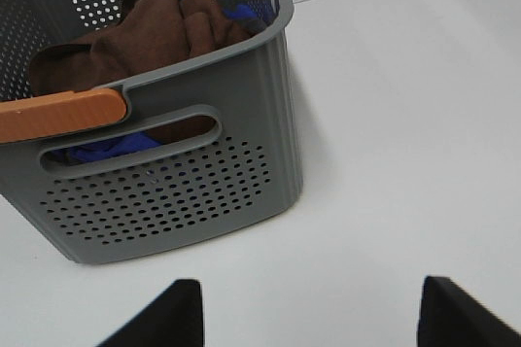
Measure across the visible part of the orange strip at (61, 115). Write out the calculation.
Actual size ~ 2.5 cm
Edge pixels: (58, 93), (65, 134)
Apparent size = sqrt((65 - 58)**2 + (134 - 93)**2) = 42 px
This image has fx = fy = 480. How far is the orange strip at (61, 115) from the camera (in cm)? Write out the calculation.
Distance from the camera = focal length * actual size / apparent size = 480 * 2.5 / 42 = 28.6 cm
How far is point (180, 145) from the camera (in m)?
0.341
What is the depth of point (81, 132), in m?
0.311
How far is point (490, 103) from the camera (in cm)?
52.5
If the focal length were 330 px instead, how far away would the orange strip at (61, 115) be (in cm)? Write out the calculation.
Distance from the camera = focal length * actual size / apparent size = 330 * 2.5 / 42 = 19.6 cm
